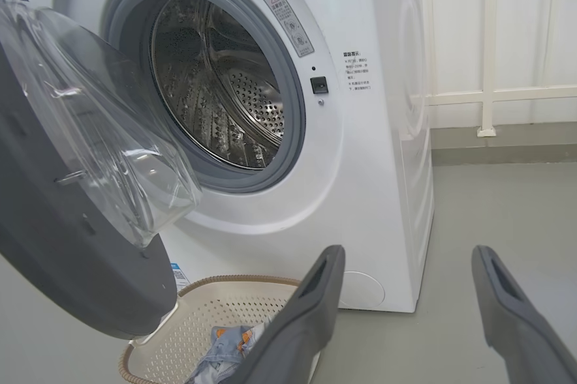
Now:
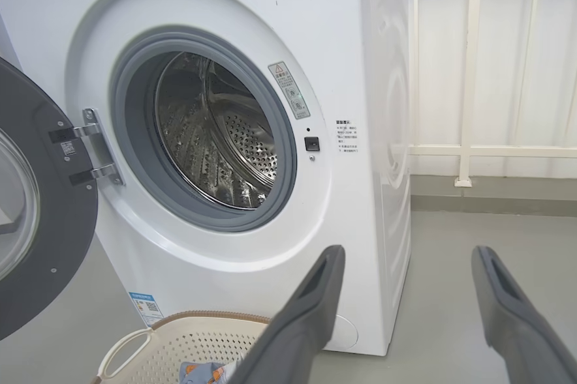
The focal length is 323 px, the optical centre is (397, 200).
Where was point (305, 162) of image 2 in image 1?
[313, 107]
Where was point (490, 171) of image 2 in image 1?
[515, 119]
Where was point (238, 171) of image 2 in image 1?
[250, 133]
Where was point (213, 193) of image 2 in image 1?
[225, 156]
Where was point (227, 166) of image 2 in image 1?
[238, 129]
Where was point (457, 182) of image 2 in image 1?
[480, 132]
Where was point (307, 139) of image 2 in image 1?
[313, 80]
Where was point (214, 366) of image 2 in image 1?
[243, 329]
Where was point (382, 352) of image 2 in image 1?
[411, 308]
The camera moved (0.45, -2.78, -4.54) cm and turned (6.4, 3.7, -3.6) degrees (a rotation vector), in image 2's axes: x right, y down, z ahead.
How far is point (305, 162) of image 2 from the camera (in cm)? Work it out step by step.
Same point in image 1: (313, 107)
Lens distortion: small
Corrected for the turn = (313, 107) rotated by (-6.4, -3.7, 3.6) degrees = (298, 138)
Shift in y = 138 - 162 = -24 px
Pixels from centre = 138 - 200 = -62 px
Depth = (focal length * move down - pixels from centre * move ahead) / shift = (323 * (-2.78) - (-62) * (-4.54)) / (-24) = (-897.94 - 281.48) / (-24) = -1179.42 / (-24) = 49.1 cm
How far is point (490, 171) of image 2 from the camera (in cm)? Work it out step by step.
Same point in image 1: (515, 119)
Lens distortion: small
Corrected for the turn = (515, 119) rotated by (-6.4, -3.7, 3.6) degrees = (493, 164)
Shift in y = 164 - 171 = -7 px, too small to triangulate
Depth by eye: about 136.4 cm
